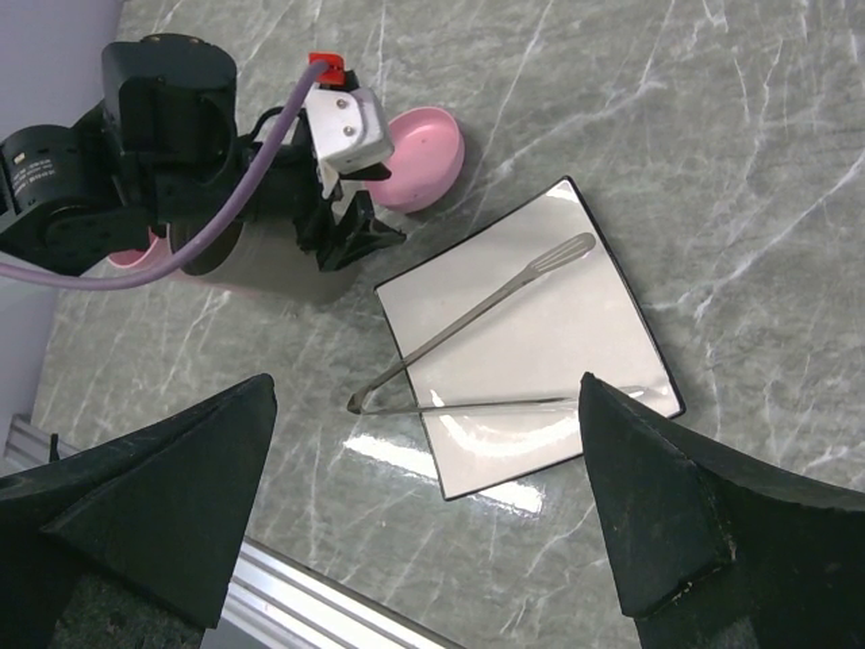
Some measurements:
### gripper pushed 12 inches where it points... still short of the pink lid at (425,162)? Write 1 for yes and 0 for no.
1

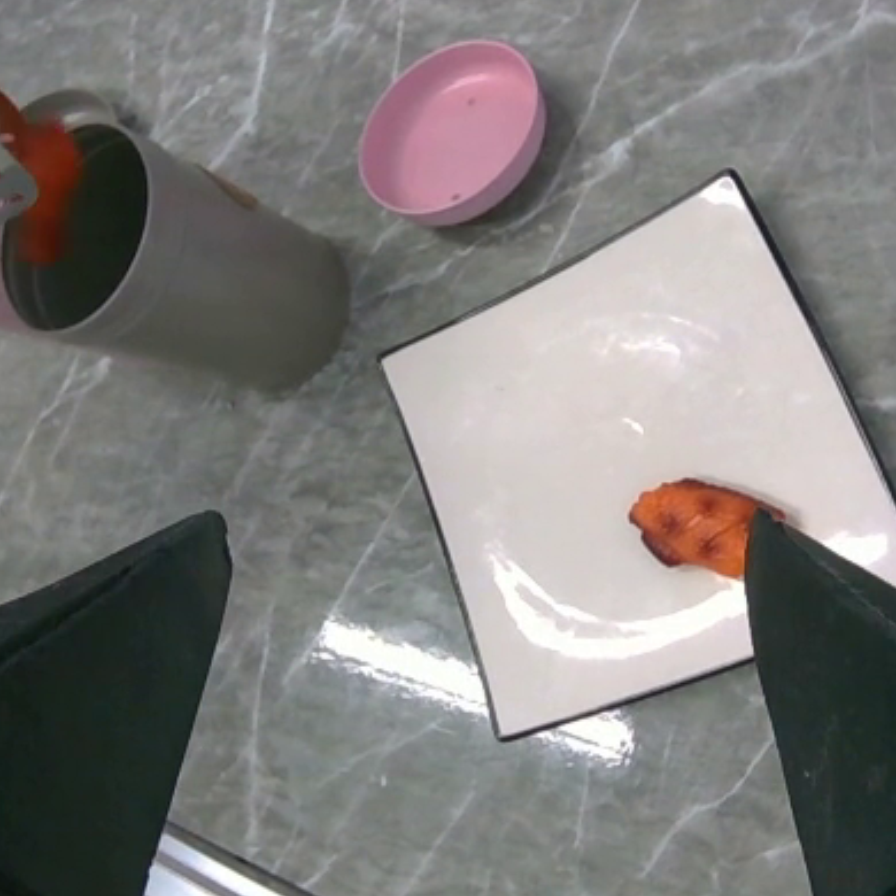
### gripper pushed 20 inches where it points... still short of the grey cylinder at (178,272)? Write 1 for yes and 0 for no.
0

